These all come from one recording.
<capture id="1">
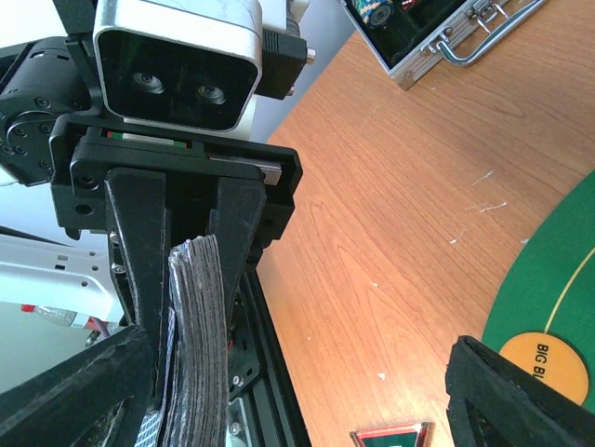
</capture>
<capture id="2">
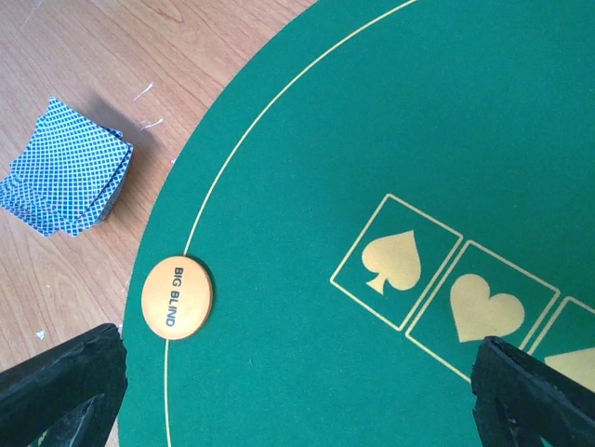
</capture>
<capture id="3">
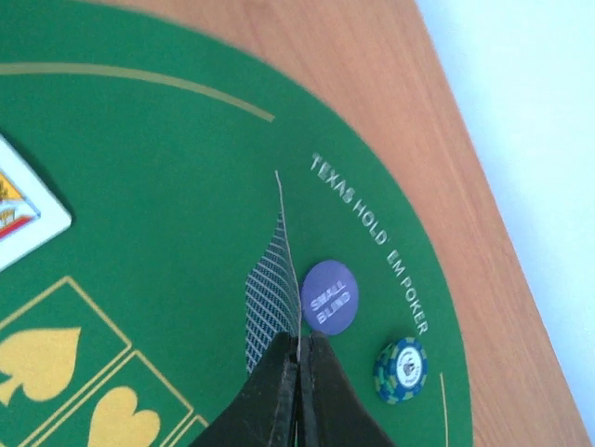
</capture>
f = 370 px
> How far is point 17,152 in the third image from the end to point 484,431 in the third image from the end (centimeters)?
24.5
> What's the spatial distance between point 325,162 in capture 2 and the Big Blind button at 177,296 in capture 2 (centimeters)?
11.6
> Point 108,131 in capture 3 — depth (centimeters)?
17.6
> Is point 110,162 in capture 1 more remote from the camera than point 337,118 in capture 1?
no
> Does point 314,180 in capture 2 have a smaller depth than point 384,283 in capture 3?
yes
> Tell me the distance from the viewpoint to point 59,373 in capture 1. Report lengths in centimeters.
6.6
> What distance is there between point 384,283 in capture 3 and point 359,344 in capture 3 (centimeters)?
4.9
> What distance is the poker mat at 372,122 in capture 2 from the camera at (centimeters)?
20.0
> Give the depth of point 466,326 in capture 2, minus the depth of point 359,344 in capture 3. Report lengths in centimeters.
-8.1
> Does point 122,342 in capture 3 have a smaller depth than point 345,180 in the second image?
yes
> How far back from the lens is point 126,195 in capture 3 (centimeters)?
17.6
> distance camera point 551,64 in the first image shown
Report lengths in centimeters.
29.8
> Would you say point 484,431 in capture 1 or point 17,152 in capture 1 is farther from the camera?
point 17,152 in capture 1
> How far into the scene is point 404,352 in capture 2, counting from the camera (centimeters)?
17.2
